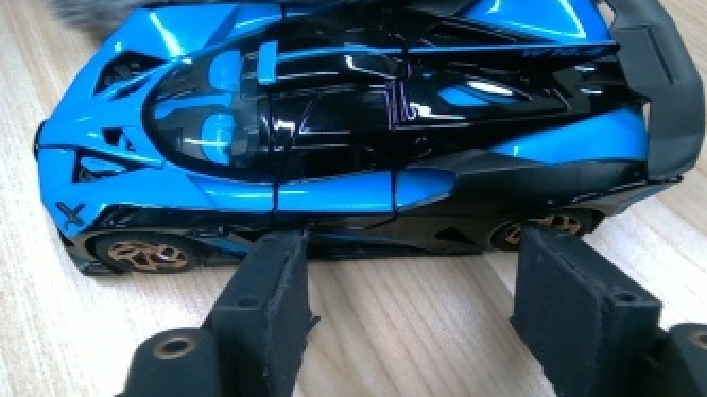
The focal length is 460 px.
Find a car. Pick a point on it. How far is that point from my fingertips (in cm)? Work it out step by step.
Where the fingertips would meet: pixel (409, 251), depth ≈ 11.2 cm
Car: pixel (406, 124), depth ≈ 8.2 cm
Forward = object depth - fingertip depth = 8.2 - 11.2 = -3.0 cm
Right of the fingertips ≈ -0.3 cm
Down from the fingertips ≈ -2.4 cm
Distance = sqrt(forward^2 + right^2 + down^2) = sqrt((-3.0)^2 + (-0.3)^2 + (-2.4)^2) = 3.9 cm
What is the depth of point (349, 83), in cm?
8.5
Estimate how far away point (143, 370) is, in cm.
5.7
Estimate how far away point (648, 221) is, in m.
0.119
